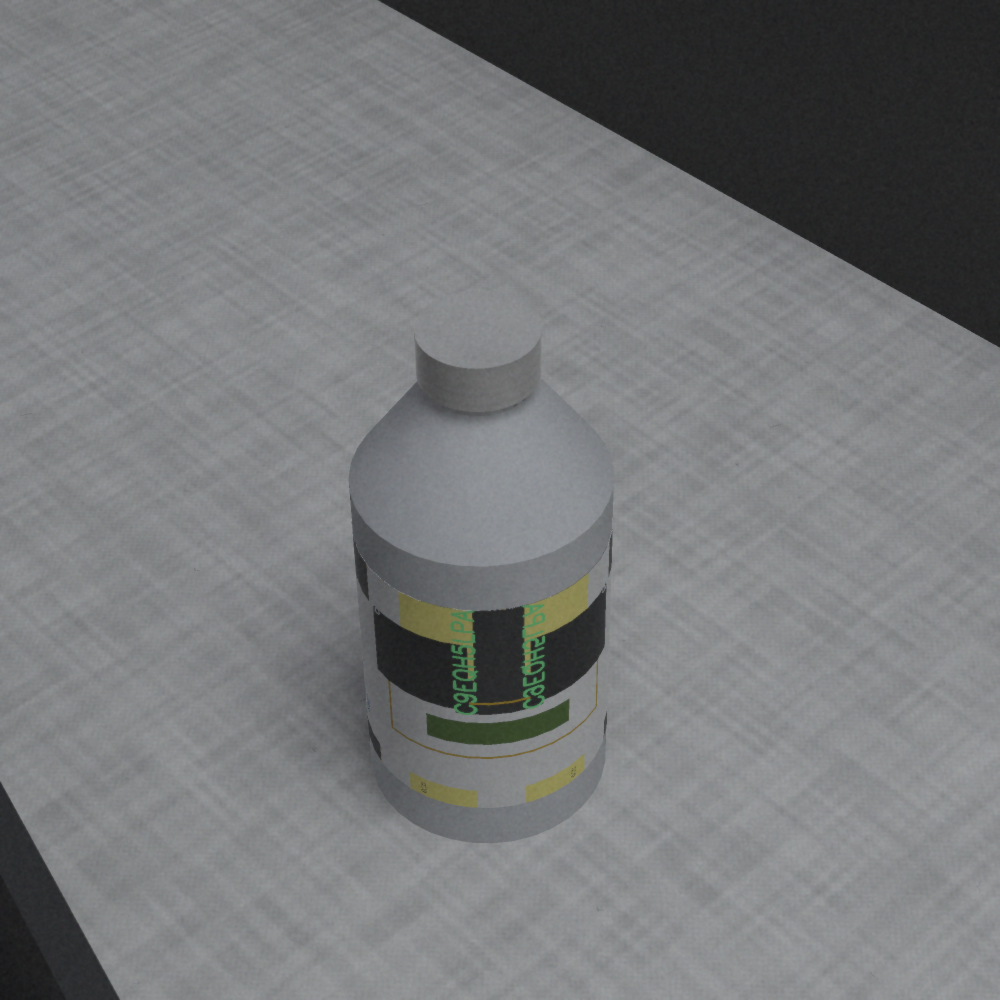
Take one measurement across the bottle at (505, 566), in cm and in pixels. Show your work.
Real size ~ 6.4 cm
Edges: (355, 566), (611, 566)
Size in the image = 611 - 355 = 256 px
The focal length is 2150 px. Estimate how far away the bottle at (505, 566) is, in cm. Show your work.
Distance from the camera = focal length * real size / size in the image = 2150 * 6.4 / 256 = 53.8 cm
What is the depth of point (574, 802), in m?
0.59
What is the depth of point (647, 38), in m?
0.80
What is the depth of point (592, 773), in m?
0.59
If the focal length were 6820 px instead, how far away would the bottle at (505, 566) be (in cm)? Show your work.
Distance from the camera = focal length * real size / size in the image = 6820 * 6.4 / 256 = 170.5 cm
